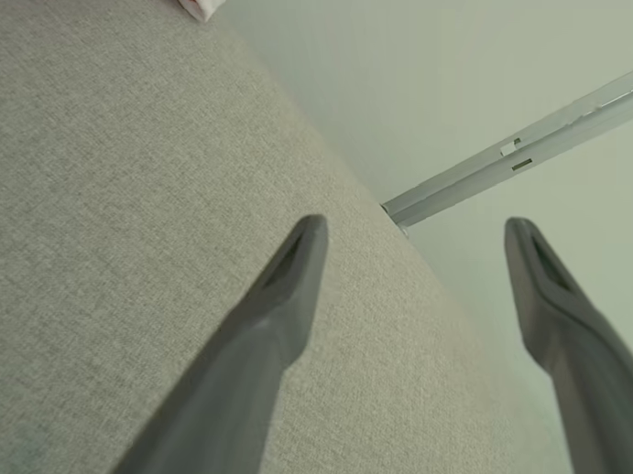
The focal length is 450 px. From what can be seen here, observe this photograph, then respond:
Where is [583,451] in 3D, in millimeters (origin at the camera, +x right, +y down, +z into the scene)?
(41, 33, 64)

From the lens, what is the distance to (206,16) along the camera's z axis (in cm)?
33.4

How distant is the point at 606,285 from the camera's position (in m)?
0.799

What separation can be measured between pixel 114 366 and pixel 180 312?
3.8 centimetres

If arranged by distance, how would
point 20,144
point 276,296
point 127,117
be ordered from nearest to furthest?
1. point 276,296
2. point 20,144
3. point 127,117

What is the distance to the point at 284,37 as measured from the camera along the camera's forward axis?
662 millimetres

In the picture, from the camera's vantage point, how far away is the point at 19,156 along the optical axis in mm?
197

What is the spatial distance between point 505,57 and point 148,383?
2.021ft

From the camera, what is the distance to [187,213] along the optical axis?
0.250 metres

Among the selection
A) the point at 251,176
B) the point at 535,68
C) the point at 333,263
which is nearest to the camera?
the point at 251,176

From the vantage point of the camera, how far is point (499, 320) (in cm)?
90.8

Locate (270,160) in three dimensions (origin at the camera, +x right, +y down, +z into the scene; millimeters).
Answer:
(-32, -56, 331)

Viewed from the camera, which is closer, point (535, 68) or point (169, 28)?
point (169, 28)

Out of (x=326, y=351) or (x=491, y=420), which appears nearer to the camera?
(x=326, y=351)

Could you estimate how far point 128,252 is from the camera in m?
0.216

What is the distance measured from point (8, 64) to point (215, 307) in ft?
0.462

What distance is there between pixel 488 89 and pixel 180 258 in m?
0.565

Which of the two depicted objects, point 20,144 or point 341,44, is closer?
point 20,144

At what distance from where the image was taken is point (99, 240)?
0.208m

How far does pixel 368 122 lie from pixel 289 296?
663 mm

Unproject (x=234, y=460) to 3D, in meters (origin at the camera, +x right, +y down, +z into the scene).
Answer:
(-0.011, 0.031, 0.066)

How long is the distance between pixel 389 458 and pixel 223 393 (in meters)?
0.261

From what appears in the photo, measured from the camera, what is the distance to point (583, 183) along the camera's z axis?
692mm
